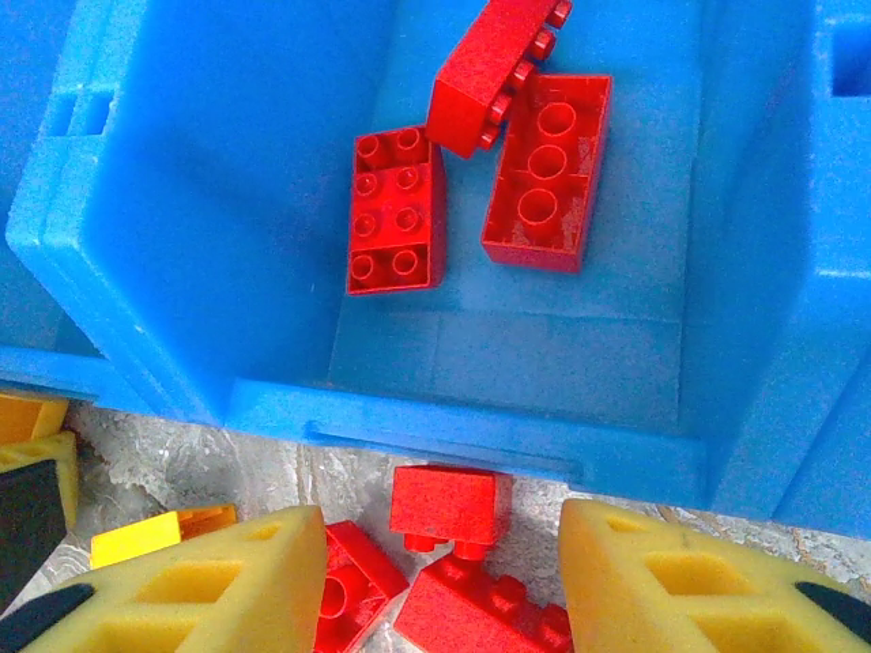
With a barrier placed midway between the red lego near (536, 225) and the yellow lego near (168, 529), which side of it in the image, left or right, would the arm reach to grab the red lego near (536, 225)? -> right
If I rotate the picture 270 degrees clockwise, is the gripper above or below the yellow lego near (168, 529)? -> above
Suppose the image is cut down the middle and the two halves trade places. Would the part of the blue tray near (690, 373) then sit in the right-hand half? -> no
